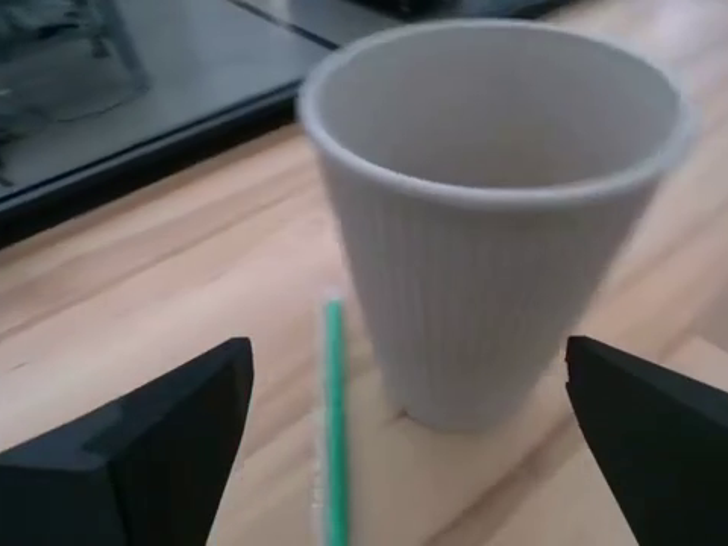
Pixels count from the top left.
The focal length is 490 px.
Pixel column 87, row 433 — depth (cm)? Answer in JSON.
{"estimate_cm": 6.4}

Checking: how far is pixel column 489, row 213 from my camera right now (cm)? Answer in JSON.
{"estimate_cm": 8.4}

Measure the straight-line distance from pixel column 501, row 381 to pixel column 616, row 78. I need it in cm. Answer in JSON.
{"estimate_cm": 8.2}

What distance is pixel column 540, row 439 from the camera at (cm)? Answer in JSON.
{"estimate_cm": 16.2}

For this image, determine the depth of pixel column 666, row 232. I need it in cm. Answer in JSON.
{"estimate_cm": 22.6}

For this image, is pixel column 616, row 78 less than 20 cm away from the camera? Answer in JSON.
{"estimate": true}

